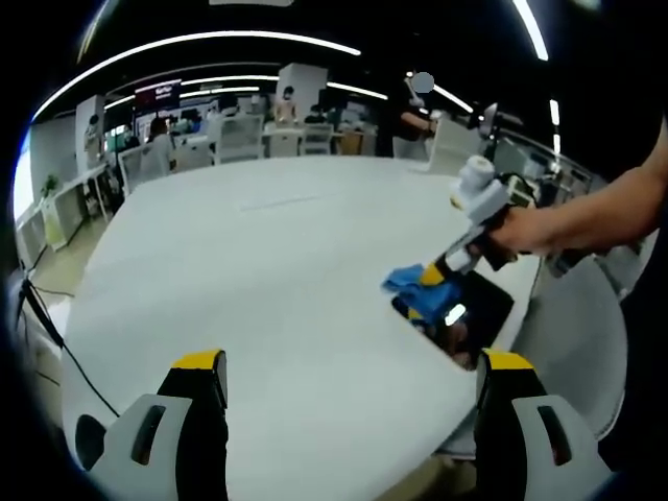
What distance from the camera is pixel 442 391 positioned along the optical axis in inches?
7.93

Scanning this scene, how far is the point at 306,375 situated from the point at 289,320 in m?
0.078

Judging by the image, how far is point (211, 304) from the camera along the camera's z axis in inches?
10.42

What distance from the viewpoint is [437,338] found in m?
0.262

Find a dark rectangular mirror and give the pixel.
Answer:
[464,315]

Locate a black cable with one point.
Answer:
(48,326)

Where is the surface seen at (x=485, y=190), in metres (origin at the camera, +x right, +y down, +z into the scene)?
(0.174, -0.080, 0.224)

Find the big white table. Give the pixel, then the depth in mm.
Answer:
(260, 282), 316 mm

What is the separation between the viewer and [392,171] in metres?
1.089

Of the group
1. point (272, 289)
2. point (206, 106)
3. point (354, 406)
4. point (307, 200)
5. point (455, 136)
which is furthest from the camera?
point (206, 106)

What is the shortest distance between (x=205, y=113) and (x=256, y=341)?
4.670 m

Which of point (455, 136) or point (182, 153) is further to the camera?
point (182, 153)

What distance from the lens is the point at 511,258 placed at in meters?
0.232

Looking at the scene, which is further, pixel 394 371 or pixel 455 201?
pixel 455 201

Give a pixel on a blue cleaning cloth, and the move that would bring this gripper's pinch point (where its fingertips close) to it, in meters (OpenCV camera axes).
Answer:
(409,284), offset (0.100, -0.007, 0.194)

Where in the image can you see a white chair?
(579, 333)

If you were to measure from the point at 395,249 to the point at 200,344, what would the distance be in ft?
1.238

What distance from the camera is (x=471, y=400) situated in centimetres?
18.9

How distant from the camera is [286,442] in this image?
145 millimetres

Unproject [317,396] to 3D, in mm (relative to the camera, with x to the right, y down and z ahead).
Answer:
(-27, 143, 192)

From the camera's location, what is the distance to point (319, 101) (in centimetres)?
363.6

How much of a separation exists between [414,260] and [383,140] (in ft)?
5.283
